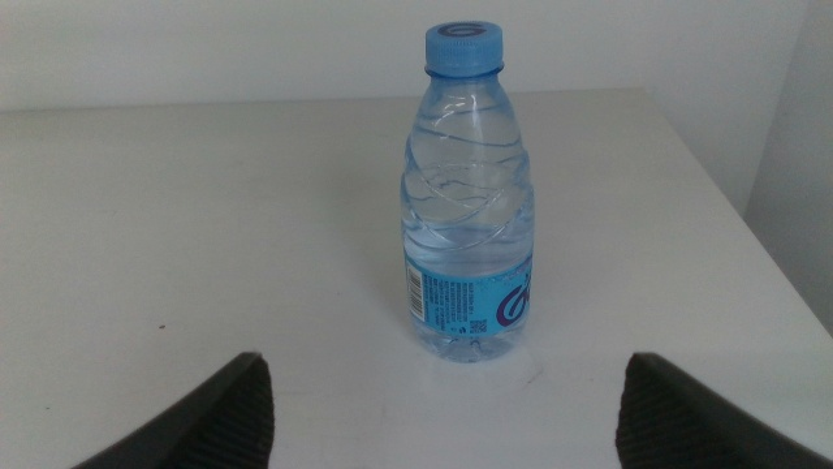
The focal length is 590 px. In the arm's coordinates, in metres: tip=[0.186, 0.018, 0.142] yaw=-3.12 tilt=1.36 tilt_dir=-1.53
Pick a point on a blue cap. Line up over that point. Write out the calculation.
Blue cap: pixel (464, 43)
Spot straight below the gripper: below the picture
Gap right in the picture ≈ 0.011 m
Gap up in the picture ≈ 0.145 m
Picture right, in the arm's axes = (cos(yaw), sin(yaw)) = (cos(-3.12), sin(-3.12)) = (-1.000, -0.022)
Picture up, in the arm's axes = (-sin(yaw), cos(yaw)) = (0.022, -1.000)
Move = gap right × picture right + gap up × picture up = 0.011 × (-1.000, -0.022) + 0.145 × (0.022, -1.000) = (-0.008, -0.145) m
New position = tip + move = (0.186, 0.018) + (-0.008, -0.145) = (0.178, -0.127) m
Distance to move = √((-0.008)² + (-0.145)²) = 0.145 m
Lined up already (within 0.02 m)? 0.145 ≥ 0.02, so no
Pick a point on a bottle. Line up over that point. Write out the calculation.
Bottle: pixel (466, 184)
Spot straight below the gripper: below the picture
Gap right in the picture ≈ 0.011 m
Gap up in the picture ≈ 0.139 m
Picture right, in the arm's axes = (cos(yaw), sin(yaw)) = (cos(-3.12), sin(-3.12)) = (-1.000, -0.022)
Picture up, in the arm's axes = (-sin(yaw), cos(yaw)) = (0.022, -1.000)
Move = gap right × picture right + gap up × picture up = 0.011 × (-1.000, -0.022) + 0.139 × (0.022, -1.000) = (-0.008, -0.139) m
New position = tip + move = (0.186, 0.018) + (-0.008, -0.139) = (0.178, -0.121) m
Distance to move = √((-0.008)² + (-0.139)²) = 0.139 m
Lined up already (within 0.02 m)? 0.139 ≥ 0.02, so no
